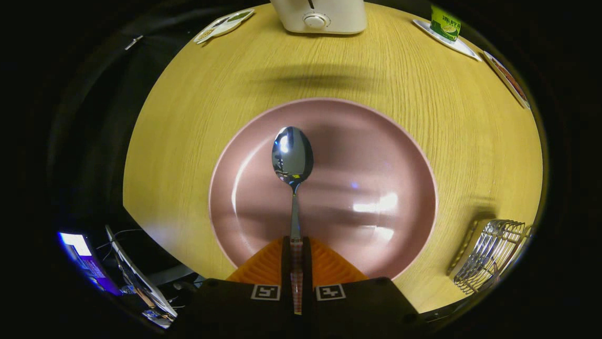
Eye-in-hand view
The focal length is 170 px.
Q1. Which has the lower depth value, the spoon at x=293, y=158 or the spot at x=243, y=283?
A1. the spot at x=243, y=283

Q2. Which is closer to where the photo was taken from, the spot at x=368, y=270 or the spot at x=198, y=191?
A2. the spot at x=368, y=270

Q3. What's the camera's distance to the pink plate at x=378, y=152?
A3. 14.7 centimetres

